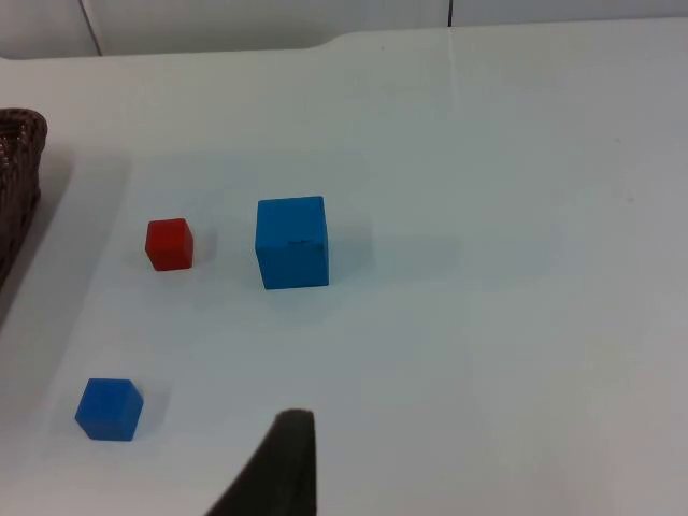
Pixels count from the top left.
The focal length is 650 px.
width of the large blue block: 5 cm.
